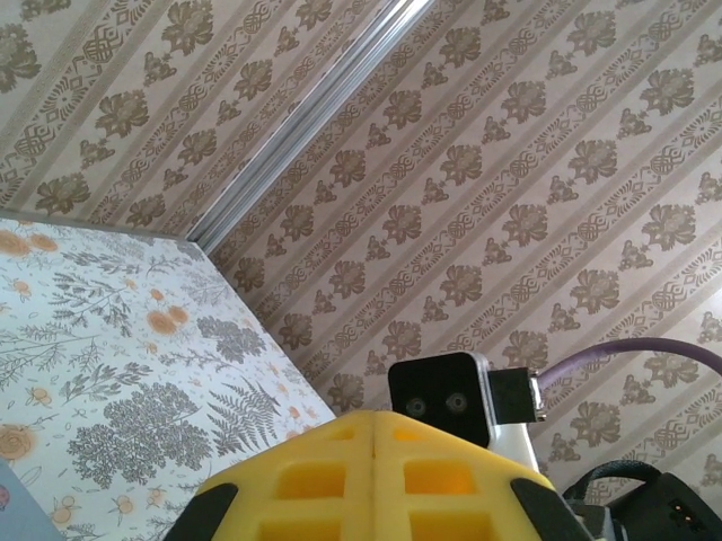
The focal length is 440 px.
> need distance point (25, 422) to point (152, 286)
Report lengths in inches. No need to be exact.
11
> Which one's nearer, point (183, 214) or point (25, 422)?
point (25, 422)
> Which lies at the greater depth: point (204, 472) or point (152, 286)?
point (152, 286)
> Does point (67, 67) or point (505, 129) sit farther from the camera?
point (505, 129)
